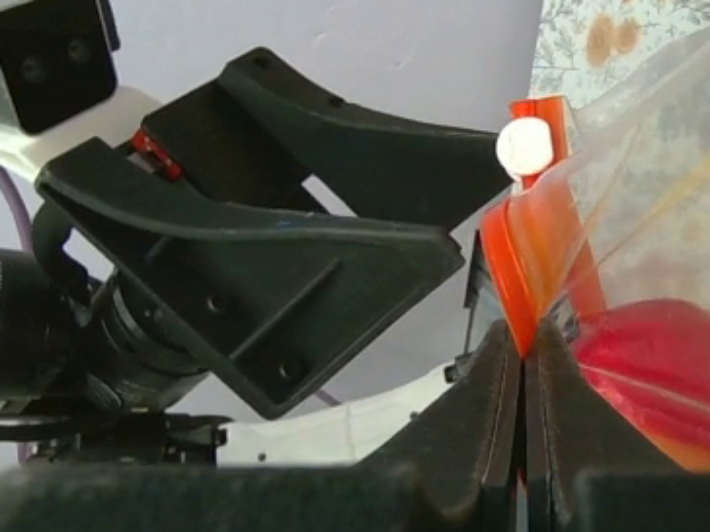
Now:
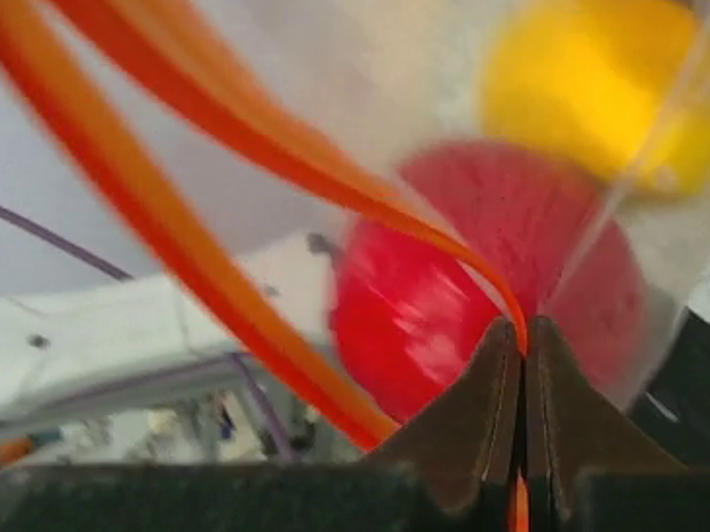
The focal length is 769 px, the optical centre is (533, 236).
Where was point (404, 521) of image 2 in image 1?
on the gripper
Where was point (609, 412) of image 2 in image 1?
on the gripper
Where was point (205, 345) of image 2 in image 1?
[366, 448]
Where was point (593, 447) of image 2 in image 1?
on the gripper
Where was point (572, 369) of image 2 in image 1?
on the gripper
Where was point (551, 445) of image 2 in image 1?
on the gripper
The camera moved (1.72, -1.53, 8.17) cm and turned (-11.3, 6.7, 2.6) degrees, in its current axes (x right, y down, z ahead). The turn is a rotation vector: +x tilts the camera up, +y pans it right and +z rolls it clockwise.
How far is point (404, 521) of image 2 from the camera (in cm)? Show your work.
In image 1: it moves with the camera, so can't triangulate
Depth ≈ 3.7 cm
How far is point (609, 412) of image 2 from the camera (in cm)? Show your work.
In image 1: it moves with the camera, so can't triangulate
Depth ≈ 9.7 cm
